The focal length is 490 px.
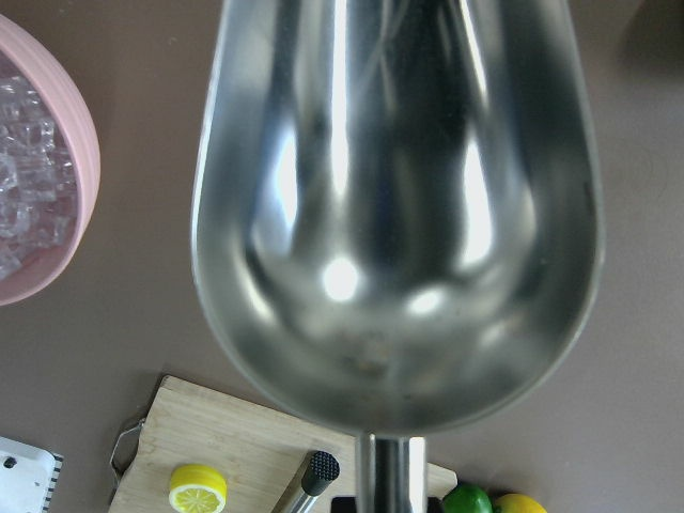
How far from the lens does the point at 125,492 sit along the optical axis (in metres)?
0.539

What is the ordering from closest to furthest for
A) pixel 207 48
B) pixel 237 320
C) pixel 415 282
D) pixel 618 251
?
1. pixel 237 320
2. pixel 415 282
3. pixel 207 48
4. pixel 618 251

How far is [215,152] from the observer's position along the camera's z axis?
160 mm

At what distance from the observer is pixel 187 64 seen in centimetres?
33.7

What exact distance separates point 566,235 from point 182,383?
411 mm

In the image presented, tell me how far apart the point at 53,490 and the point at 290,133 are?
0.599 metres

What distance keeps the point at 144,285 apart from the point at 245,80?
31.2 cm

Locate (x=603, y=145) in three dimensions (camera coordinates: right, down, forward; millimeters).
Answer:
(191, -80, 363)

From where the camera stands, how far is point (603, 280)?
421 millimetres

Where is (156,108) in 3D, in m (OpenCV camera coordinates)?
(-0.133, -0.104, 0.352)

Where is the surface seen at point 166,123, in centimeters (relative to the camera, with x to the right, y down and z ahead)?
(-12.8, -9.5, 35.7)

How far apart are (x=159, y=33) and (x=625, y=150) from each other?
340mm

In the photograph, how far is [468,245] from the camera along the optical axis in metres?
0.159

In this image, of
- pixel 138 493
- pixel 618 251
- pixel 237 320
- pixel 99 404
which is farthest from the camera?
pixel 138 493

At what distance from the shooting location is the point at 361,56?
0.570 feet

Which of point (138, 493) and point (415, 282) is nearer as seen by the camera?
point (415, 282)

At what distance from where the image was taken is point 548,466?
21.20 inches

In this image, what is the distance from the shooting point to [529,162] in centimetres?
15.9

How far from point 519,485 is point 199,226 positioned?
1.789 feet

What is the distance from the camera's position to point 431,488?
53.2 centimetres

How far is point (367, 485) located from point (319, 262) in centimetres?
6.8

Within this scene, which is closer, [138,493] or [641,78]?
[641,78]

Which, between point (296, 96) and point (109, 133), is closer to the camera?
point (296, 96)
